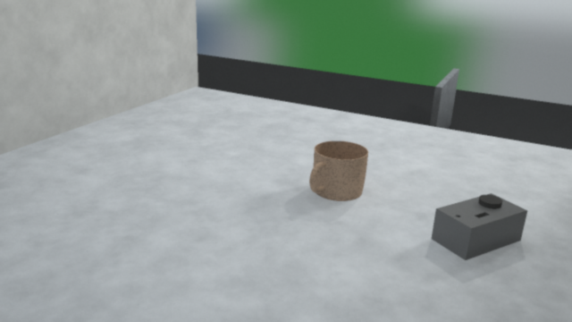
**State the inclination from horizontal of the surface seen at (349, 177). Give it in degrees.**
88 degrees

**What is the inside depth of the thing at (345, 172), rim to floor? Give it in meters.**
0.073 m

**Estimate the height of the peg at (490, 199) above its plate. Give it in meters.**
0.008 m

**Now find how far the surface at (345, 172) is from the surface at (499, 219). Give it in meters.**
0.244 m

